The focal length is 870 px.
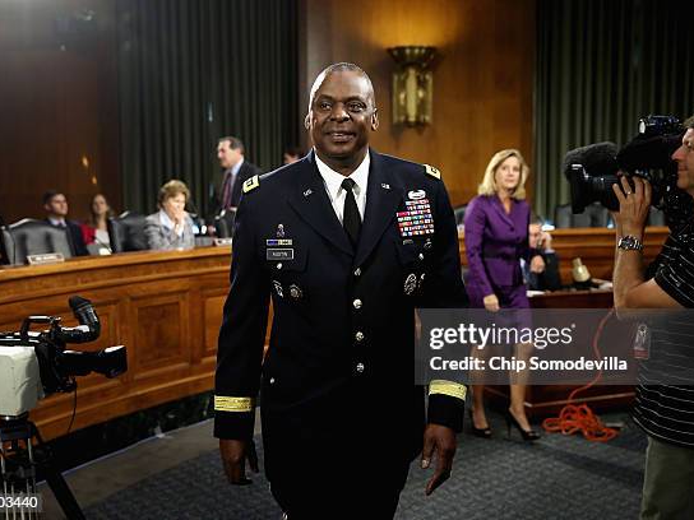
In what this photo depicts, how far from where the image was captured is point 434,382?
6.11ft

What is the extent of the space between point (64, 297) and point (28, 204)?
4.53 metres

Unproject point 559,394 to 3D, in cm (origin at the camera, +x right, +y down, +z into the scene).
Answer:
(109, 69, 446)

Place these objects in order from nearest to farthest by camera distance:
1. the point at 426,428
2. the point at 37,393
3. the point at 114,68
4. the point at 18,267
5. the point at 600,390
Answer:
the point at 426,428 → the point at 37,393 → the point at 18,267 → the point at 600,390 → the point at 114,68

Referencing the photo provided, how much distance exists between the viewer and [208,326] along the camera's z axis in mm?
4631

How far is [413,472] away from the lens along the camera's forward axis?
144 inches

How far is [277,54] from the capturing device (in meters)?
8.34

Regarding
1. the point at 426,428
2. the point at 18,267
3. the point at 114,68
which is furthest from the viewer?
the point at 114,68

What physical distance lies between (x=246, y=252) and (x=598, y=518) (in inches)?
81.7

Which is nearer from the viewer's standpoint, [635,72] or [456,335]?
[456,335]

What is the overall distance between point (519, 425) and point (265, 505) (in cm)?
141

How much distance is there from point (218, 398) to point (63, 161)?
6734 millimetres

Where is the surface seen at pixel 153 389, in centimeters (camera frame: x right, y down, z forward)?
(-96, 65, 433)

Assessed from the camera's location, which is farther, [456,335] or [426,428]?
[456,335]

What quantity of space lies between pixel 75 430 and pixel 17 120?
475 centimetres

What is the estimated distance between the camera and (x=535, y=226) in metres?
4.67

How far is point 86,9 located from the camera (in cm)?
767

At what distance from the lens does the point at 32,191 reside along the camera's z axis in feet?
26.2

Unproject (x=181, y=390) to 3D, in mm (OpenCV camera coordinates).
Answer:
(-851, 673, 4478)

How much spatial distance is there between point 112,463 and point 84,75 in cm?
495

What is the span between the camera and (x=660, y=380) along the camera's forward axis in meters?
2.01

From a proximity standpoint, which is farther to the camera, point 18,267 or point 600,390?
point 600,390

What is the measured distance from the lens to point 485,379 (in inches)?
175
